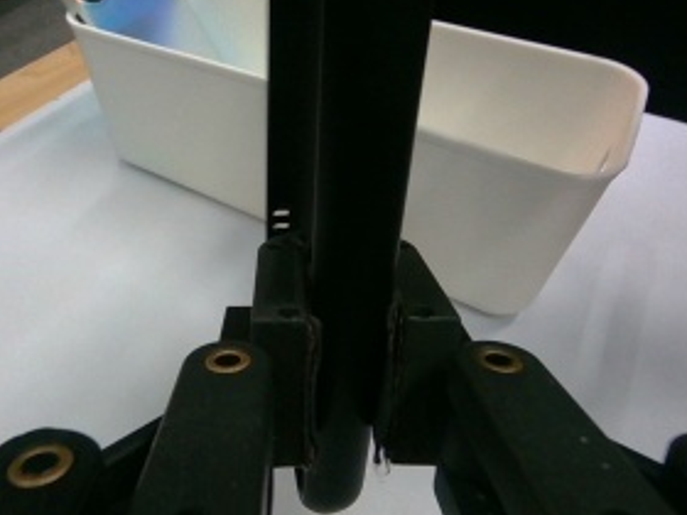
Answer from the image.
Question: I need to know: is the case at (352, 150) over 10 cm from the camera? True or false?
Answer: False.

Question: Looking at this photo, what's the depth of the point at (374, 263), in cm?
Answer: 7.7 cm.

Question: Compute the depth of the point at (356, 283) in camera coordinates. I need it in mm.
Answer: 78 mm.

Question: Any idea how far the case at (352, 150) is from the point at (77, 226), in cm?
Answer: 26.9 cm.

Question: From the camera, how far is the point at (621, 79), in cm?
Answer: 25.7 cm.

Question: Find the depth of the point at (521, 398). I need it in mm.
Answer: 69 mm.

